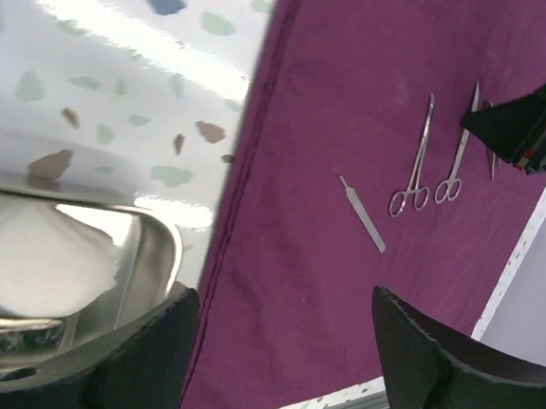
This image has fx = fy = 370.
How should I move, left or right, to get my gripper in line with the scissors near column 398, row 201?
Right.

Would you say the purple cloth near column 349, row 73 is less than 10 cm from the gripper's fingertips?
No.

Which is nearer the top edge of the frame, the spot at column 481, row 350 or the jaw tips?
The jaw tips.

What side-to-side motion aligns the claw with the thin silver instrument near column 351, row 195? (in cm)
5 cm to the right.

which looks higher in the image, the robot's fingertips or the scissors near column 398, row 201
The scissors near column 398, row 201.

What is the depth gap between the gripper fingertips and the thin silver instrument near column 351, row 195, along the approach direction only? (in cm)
17 cm.

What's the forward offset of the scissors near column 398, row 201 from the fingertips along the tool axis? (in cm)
20 cm.

